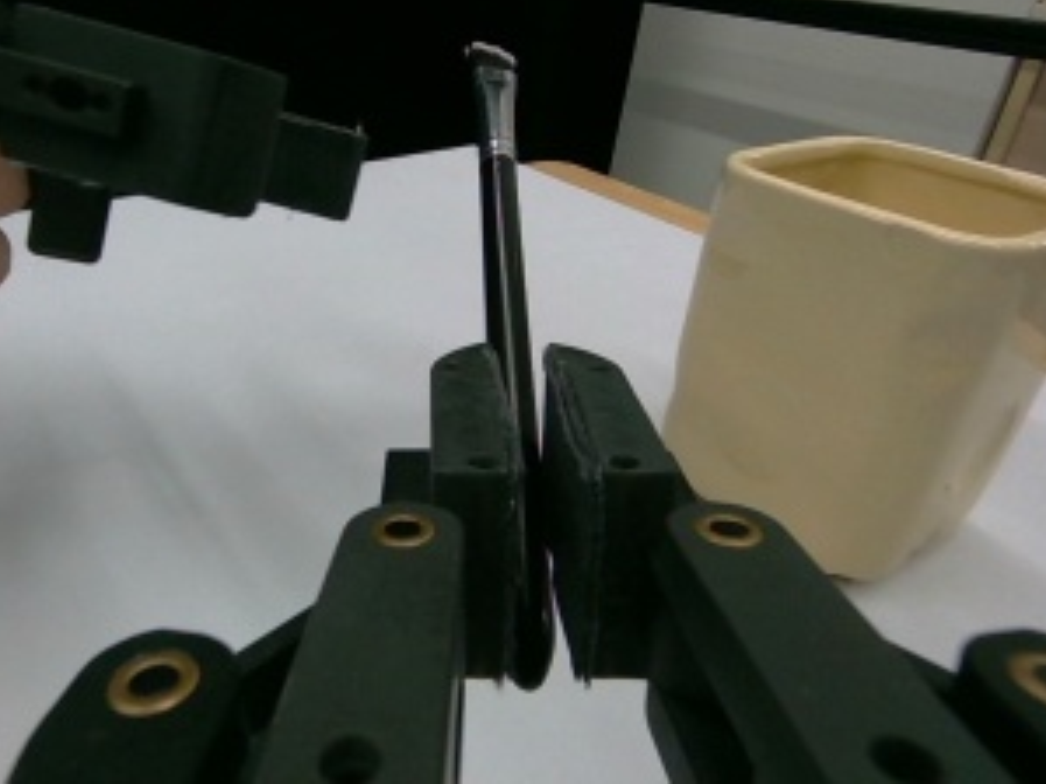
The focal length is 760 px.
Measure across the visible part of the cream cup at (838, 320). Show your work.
True span ≈ 10.1 cm
Opposite edges: (702, 252), (1027, 415)
Apparent span = √((1027 - 702)² + (415 - 252)²) = 364 px
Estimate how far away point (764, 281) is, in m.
0.203
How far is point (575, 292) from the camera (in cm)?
39.4
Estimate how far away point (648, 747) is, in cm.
17.5
